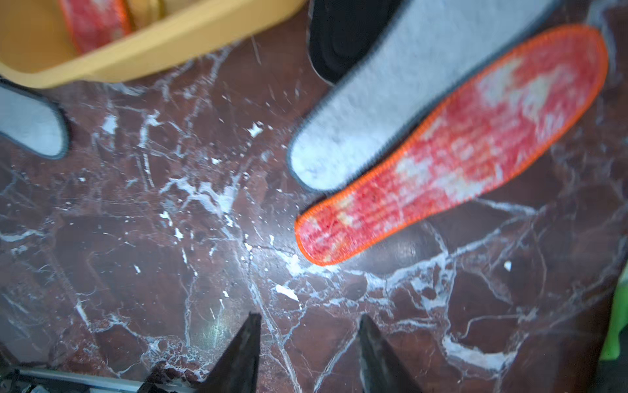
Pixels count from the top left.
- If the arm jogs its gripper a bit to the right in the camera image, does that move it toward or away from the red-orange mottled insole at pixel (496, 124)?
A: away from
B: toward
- B
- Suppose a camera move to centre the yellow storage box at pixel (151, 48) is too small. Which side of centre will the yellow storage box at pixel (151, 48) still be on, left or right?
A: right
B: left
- B
